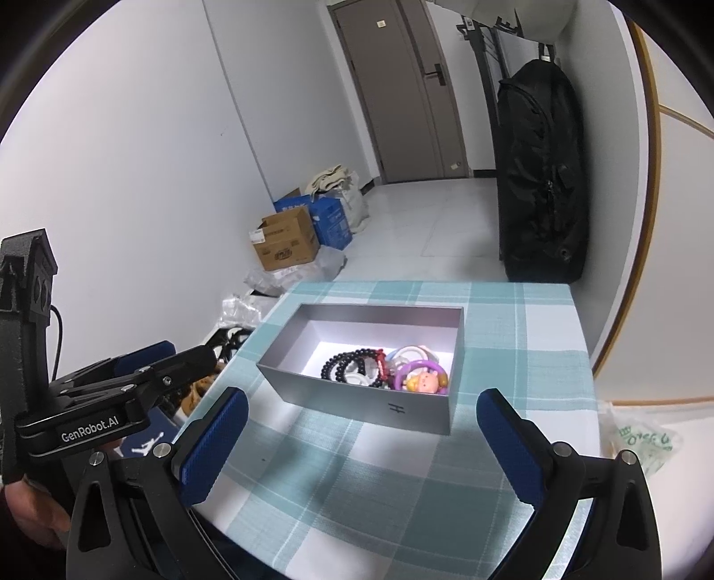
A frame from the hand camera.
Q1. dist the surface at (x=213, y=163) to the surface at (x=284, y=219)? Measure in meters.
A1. 0.446 m

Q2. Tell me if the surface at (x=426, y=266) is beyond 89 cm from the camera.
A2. yep

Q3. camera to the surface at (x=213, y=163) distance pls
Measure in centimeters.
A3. 97.6 cm

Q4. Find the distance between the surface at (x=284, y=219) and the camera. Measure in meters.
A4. 1.156 m

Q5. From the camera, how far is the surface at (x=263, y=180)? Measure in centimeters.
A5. 126.6 cm

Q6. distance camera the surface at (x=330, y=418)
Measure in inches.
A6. 10.0 in

